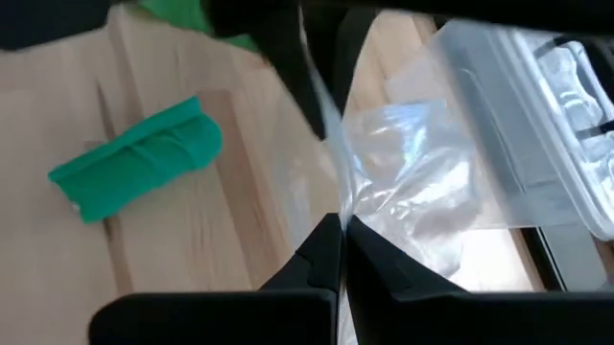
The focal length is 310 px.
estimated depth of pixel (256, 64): 0.307 metres
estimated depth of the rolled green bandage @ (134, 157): 0.199 metres
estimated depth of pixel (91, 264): 0.202 metres
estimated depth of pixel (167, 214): 0.232 metres
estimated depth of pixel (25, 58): 0.215 metres
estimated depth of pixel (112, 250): 0.209 metres
